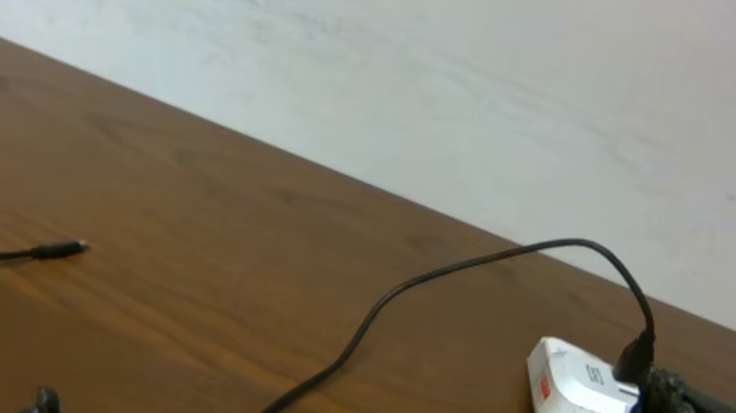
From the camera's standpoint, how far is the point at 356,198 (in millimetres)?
588

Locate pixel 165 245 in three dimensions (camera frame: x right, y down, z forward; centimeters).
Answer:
(-15.0, 2.9, 41.0)

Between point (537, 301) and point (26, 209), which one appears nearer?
point (26, 209)

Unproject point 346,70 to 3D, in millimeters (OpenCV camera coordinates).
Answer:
(-23, -139, 588)

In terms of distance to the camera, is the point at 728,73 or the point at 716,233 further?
the point at 716,233

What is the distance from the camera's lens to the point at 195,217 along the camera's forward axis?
0.46 m

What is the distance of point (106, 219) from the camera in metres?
0.41

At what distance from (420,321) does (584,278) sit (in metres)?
0.26

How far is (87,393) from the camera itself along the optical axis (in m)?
0.28

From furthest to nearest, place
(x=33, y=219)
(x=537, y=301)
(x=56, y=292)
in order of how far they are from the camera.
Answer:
(x=537, y=301)
(x=33, y=219)
(x=56, y=292)

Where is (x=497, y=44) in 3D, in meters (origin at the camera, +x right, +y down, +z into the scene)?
(0.124, -0.155, 0.558)

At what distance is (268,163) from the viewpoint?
59.4 centimetres

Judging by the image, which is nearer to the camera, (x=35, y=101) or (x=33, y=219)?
(x=33, y=219)

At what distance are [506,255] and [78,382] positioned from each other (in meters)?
0.42

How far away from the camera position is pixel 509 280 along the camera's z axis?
54.3 cm

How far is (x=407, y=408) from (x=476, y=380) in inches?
2.75

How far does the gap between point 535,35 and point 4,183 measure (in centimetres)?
47.6

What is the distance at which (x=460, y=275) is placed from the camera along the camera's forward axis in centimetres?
51.8

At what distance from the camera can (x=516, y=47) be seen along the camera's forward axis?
556mm

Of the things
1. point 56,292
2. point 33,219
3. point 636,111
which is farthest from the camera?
point 636,111

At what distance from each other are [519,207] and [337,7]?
0.28 m

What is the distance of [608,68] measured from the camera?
21.75 inches

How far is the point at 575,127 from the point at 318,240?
28.5cm
